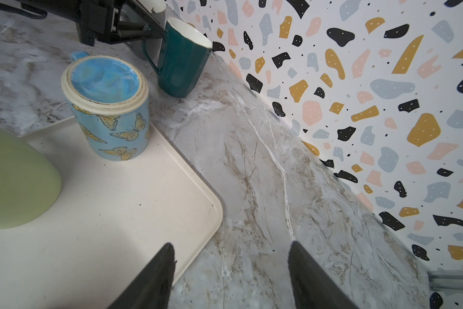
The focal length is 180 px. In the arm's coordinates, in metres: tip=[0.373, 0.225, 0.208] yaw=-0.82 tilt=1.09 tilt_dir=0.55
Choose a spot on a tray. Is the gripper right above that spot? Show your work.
Tray: pixel (67, 260)
Spot straight below the gripper: (180, 267)
Gap right in the image ~ -0.129 m
Gap up in the image ~ 0.005 m
Image right, in the arm's axes = (cos(yaw), sin(yaw)) = (cos(-0.82), sin(-0.82)) = (0.682, -0.731)
Image up, in the arm's axes = (-sin(yaw), cos(yaw)) = (0.731, 0.682)
Move = gap right * image right + gap up * image up = -0.129 * (0.682, -0.731) + 0.005 * (0.731, 0.682) = (-0.084, 0.098) m
Target = tip + move = (0.373, 0.225) + (-0.084, 0.098) = (0.289, 0.323) m
Distance to move = sqrt((-0.084)**2 + 0.098**2) = 0.129 m
Lined up (within 0.02 m)? 0.129 >= 0.02, so no
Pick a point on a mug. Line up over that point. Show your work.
Mug: pixel (103, 84)
Spot straight below the gripper: (180, 267)
Gap right in the image ~ -0.126 m
Gap up in the image ~ 0.158 m
Image right, in the arm's axes = (cos(yaw), sin(yaw)) = (cos(-0.82), sin(-0.82)) = (0.682, -0.731)
Image up, in the arm's axes = (-sin(yaw), cos(yaw)) = (0.731, 0.682)
Move = gap right * image right + gap up * image up = -0.126 * (0.682, -0.731) + 0.158 * (0.731, 0.682) = (0.030, 0.200) m
Target = tip + move = (0.373, 0.225) + (0.030, 0.200) = (0.403, 0.425) m
Distance to move = sqrt(0.030**2 + 0.200**2) = 0.202 m
Lined up before the move (within 0.02 m)? 0.202 >= 0.02, so no
